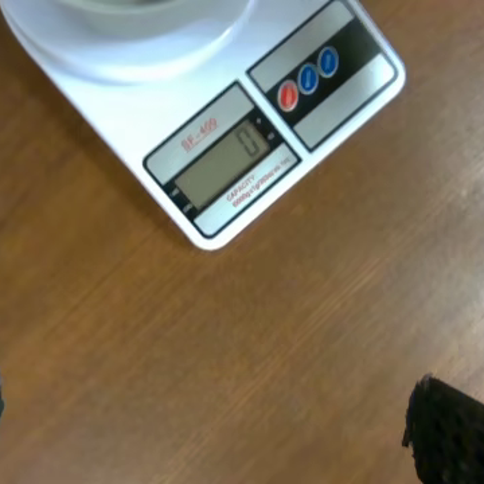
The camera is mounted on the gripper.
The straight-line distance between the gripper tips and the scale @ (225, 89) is 178 mm.
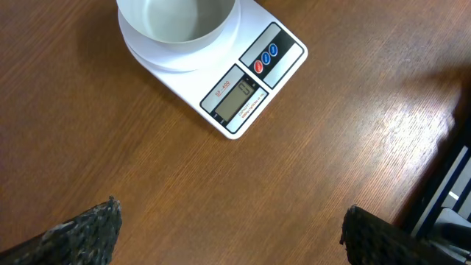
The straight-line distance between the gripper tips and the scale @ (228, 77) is 217 mm.
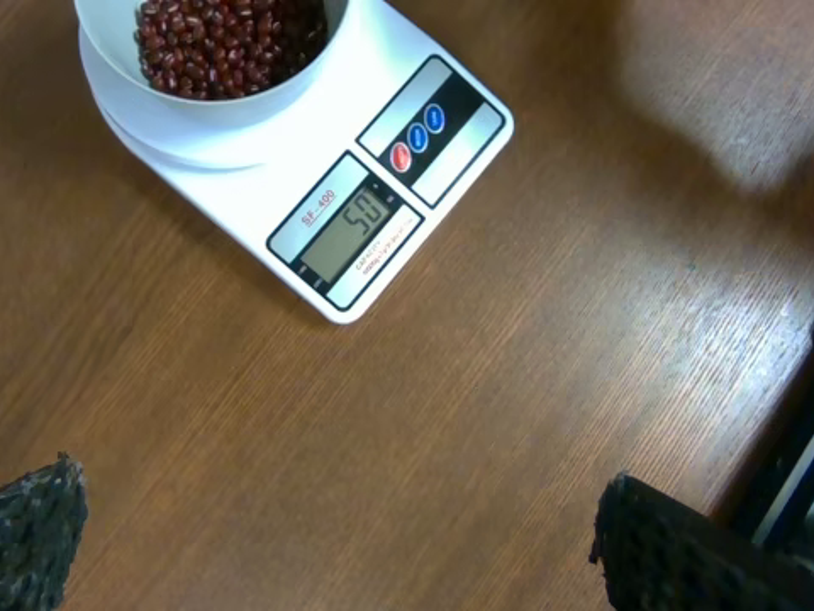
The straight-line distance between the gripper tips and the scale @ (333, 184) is 218 mm.
